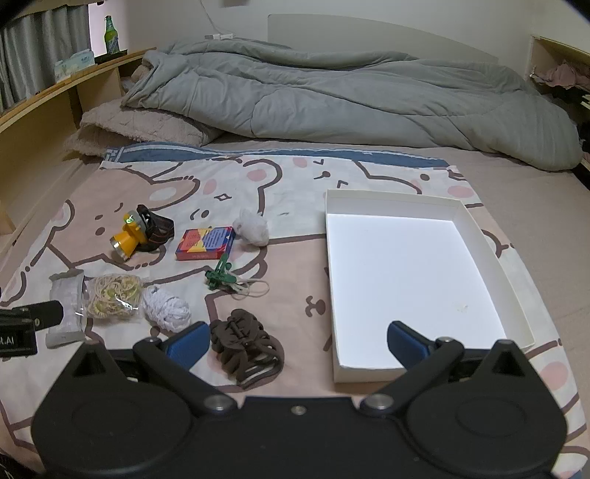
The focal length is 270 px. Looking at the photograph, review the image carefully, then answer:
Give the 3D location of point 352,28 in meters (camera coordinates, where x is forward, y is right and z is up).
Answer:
(0.896, 0.229, 1.016)

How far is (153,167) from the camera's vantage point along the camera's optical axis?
613 millimetres

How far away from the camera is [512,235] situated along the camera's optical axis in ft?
1.591

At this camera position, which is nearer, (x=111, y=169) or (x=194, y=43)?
(x=111, y=169)

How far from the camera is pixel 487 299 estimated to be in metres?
0.364

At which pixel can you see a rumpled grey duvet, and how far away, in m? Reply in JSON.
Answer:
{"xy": [332, 99], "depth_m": 0.729}

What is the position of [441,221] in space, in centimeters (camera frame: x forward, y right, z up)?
(49.6, 28.0, 7.0)

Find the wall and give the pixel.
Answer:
(368,14)

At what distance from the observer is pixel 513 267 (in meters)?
0.385

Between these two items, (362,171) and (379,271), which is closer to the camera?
(379,271)

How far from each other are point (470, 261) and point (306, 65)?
888 mm

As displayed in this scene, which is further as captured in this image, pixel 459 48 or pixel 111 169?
pixel 459 48

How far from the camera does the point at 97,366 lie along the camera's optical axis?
6.5 centimetres

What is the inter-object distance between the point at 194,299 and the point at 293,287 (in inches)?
5.53

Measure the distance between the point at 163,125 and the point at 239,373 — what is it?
70.1 cm

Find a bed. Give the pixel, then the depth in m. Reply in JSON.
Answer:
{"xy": [516, 192], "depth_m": 0.616}

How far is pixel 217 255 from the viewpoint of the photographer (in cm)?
41.7

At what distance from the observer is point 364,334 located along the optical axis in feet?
1.085

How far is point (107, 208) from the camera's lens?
1.668 ft

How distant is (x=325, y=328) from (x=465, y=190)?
477 mm
